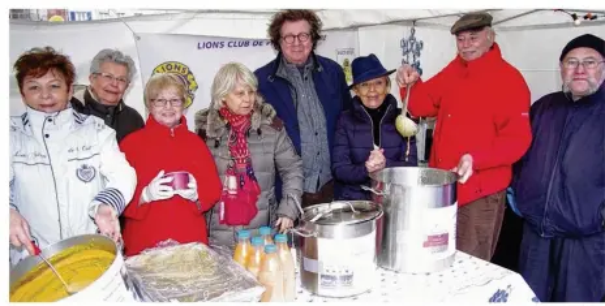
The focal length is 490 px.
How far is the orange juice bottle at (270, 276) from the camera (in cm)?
126.0
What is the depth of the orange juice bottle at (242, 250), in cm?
132.4
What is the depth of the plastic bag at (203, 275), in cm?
123.3
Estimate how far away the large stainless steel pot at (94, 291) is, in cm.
110.8
